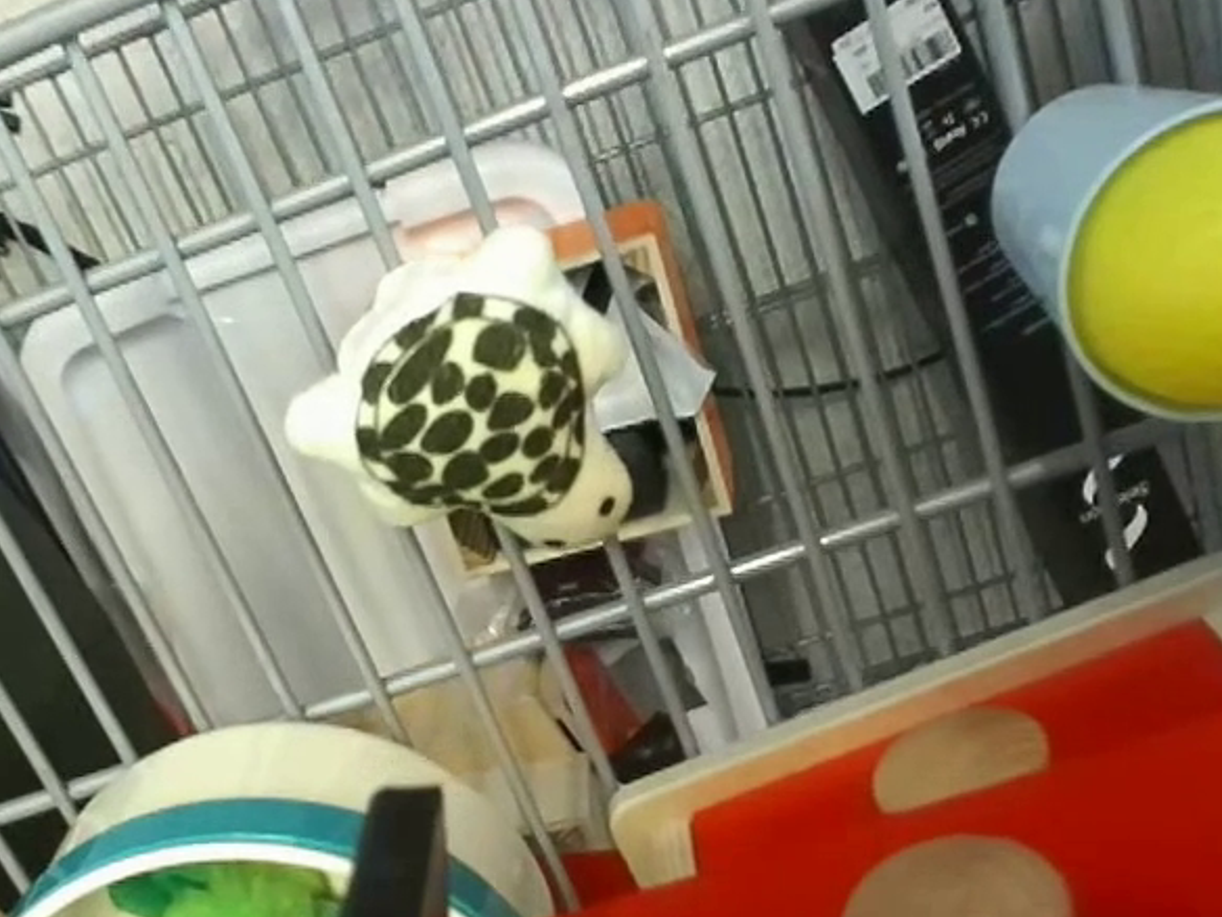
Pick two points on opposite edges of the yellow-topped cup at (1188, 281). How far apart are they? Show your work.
True span ~ 4.7 cm
Edges: (1178, 418), (1203, 94)
Apparent span = sqrt((1203 - 1178)**2 + (418 - 94)**2) = 325 px
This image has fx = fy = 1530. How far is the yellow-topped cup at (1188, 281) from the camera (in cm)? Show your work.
Distance = focal length * true span / apparent span = 1530 * 4.7 / 325 = 22.1 cm
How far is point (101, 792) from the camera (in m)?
0.340
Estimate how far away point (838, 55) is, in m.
0.715
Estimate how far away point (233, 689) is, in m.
0.790
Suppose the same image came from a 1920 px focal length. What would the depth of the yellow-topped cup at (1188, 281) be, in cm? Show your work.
Distance = focal length * true span / apparent span = 1920 * 4.7 / 325 = 27.8 cm
